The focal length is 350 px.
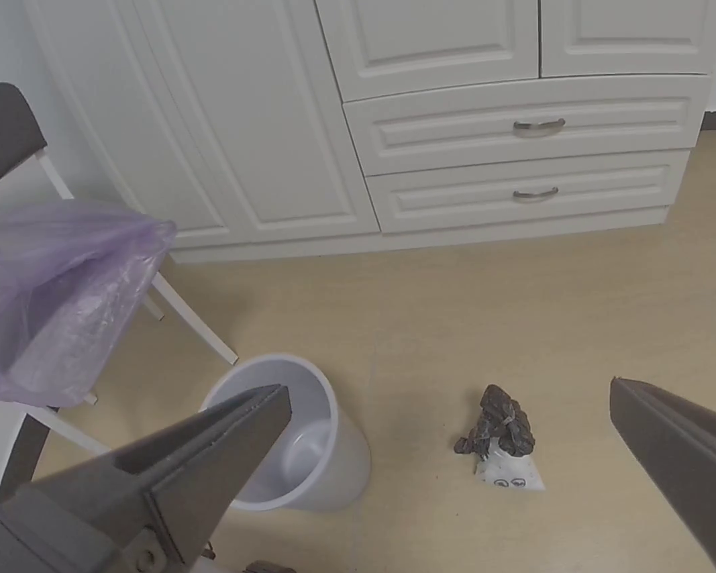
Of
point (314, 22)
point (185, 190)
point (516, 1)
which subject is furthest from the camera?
point (185, 190)

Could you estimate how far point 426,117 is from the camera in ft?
2.073

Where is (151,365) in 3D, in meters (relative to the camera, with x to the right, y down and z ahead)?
(-0.588, 0.237, 0.964)

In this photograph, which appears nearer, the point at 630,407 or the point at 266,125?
the point at 630,407

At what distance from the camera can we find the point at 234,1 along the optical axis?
52.0 cm

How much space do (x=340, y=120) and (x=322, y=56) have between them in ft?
0.455

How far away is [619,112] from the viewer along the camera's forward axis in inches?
20.29

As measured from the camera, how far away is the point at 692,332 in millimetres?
537

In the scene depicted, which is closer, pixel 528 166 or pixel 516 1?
pixel 516 1

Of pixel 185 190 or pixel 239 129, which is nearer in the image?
pixel 239 129

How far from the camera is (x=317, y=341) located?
86.1 centimetres

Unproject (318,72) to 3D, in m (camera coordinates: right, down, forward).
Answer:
(-0.094, -0.407, 0.608)

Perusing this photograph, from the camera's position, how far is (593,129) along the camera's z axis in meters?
0.561

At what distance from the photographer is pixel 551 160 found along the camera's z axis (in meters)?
0.645

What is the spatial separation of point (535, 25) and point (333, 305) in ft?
2.543

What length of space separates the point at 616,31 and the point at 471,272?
0.636 meters

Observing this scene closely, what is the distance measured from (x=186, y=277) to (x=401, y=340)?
798 mm

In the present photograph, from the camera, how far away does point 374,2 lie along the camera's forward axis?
0.482 m

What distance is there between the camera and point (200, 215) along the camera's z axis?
1.000 meters

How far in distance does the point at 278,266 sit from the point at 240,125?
17.67 inches

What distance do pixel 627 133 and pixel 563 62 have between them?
227mm

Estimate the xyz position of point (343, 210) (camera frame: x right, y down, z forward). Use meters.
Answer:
(-0.040, -0.190, 0.882)

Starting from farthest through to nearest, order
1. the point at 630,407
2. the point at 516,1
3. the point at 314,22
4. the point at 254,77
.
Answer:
1. the point at 254,77
2. the point at 314,22
3. the point at 516,1
4. the point at 630,407
